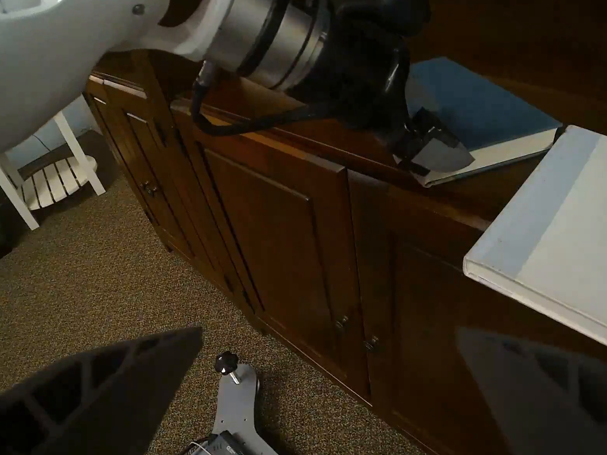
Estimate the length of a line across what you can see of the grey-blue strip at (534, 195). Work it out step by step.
Real size: about 3.6 cm
Edges: (521, 187), (557, 211)
Size in the image = sqrt((557 - 521)^2 + (211 - 187)^2) = 43 px
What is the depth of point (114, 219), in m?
1.747
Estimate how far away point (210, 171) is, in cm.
69.6
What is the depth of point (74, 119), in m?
2.358
